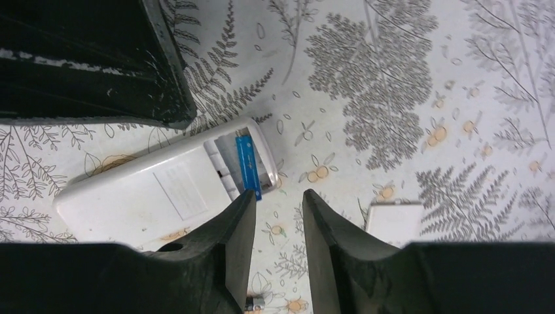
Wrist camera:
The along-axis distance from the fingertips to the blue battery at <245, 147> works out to 0.03 meters.
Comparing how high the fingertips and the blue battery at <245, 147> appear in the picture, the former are lower.
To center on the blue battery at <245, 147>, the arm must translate left.
